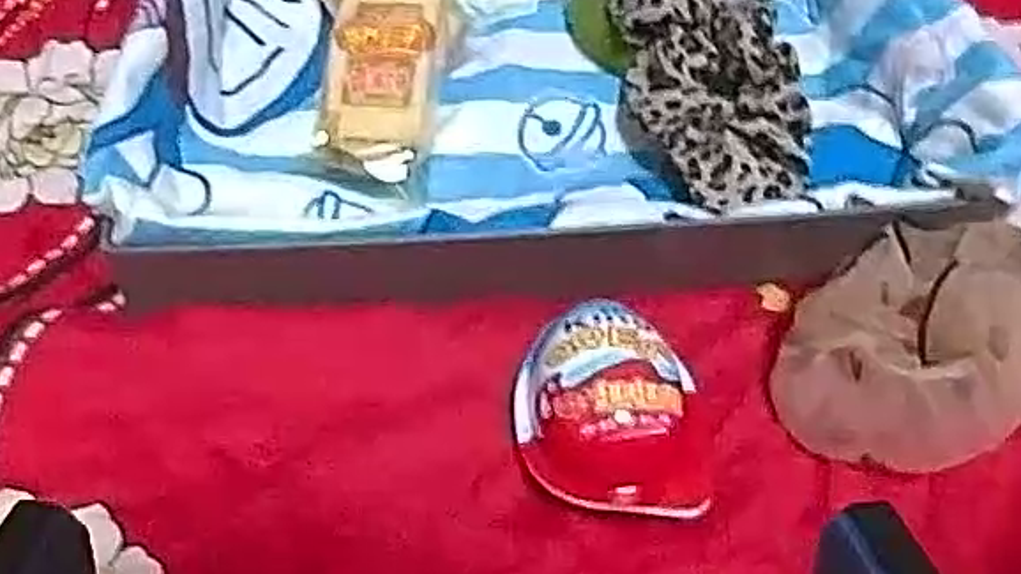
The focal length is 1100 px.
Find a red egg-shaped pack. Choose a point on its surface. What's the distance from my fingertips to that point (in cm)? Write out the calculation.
Where the fingertips would meet: pixel (464, 506), depth ~ 13.1 cm
Red egg-shaped pack: pixel (619, 414), depth ~ 29.6 cm
Ahead = object depth - fingertip depth = 29.6 - 13.1 = 16.5 cm
Right of the fingertips ~ 4.2 cm
Down from the fingertips ~ 1.8 cm
Distance = sqrt(ahead**2 + right**2 + down**2) = sqrt(16.5**2 + 4.2**2 + 1.8**2) = 17.1 cm
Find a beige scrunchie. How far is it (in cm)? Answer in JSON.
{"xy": [924, 348], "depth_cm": 30.8}
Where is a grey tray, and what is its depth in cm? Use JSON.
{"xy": [412, 260], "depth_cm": 35.0}
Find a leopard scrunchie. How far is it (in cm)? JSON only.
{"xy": [703, 66], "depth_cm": 39.0}
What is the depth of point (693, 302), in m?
0.365
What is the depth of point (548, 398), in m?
0.308
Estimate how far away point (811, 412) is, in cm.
31.7
